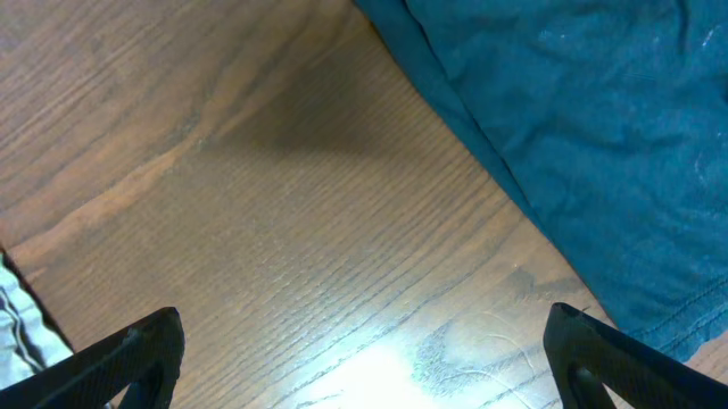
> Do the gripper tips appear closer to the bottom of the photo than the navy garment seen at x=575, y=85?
yes
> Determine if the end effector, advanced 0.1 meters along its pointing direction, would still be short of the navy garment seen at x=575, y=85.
yes
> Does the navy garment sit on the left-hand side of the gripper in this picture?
no
